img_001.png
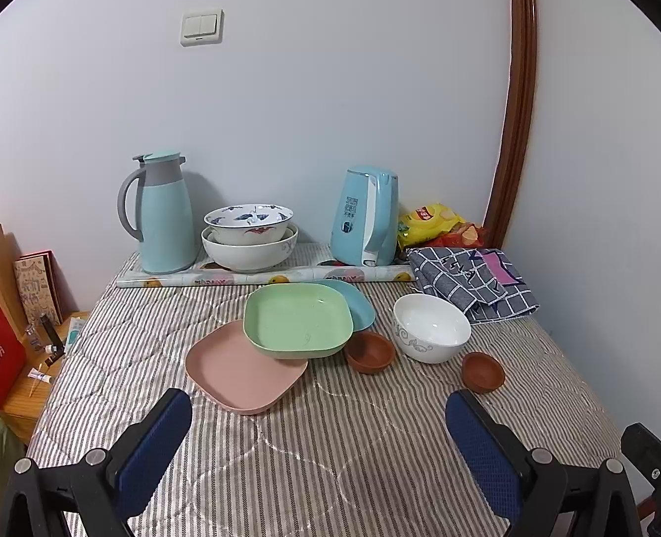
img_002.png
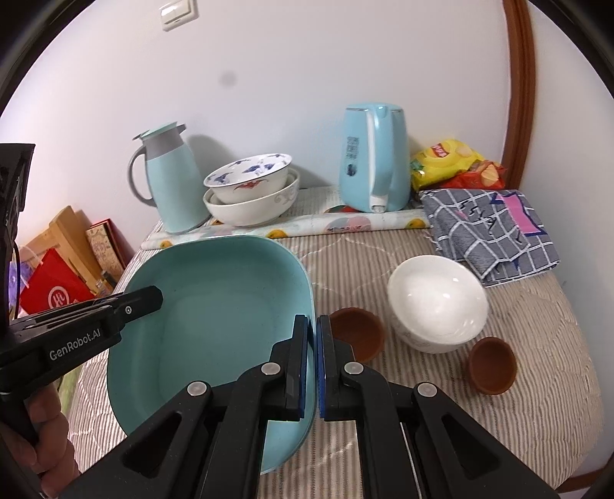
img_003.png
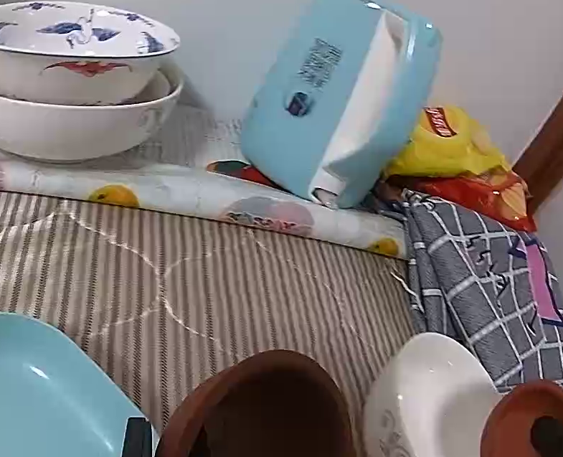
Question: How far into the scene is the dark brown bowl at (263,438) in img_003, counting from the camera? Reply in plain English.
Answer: It's roughly 11.9 centimeters from the lens.

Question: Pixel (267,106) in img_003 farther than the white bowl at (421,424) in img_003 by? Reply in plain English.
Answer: Pixel (267,106) in img_003 is 11.6 centimeters farther back.

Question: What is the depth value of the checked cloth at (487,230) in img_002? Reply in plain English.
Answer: Approximately 32.1 centimeters.

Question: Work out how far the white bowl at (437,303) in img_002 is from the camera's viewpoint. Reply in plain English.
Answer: Depth: 26.4 centimeters.

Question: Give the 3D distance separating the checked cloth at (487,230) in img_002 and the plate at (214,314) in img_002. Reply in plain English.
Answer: That's roughly 41.6 centimeters.

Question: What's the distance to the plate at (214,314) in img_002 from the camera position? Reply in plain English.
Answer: Its depth is about 15.4 centimeters.

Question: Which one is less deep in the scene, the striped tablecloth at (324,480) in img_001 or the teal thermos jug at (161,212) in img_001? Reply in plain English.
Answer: Pretty sure it's the striped tablecloth.

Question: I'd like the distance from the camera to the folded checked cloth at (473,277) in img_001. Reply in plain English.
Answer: Somewhere near 58.9 centimeters.

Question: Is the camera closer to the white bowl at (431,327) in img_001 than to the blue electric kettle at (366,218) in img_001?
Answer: yes

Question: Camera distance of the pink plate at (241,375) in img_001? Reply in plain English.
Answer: Around 36.9 centimeters.

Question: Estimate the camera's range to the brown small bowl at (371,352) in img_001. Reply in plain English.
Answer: 42.3 centimeters.

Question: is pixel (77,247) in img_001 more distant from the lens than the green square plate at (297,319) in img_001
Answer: yes

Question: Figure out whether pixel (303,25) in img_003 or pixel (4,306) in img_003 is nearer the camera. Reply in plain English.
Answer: That's pixel (4,306) in img_003.

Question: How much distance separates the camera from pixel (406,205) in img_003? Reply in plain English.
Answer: Looks like 42.0 centimeters.

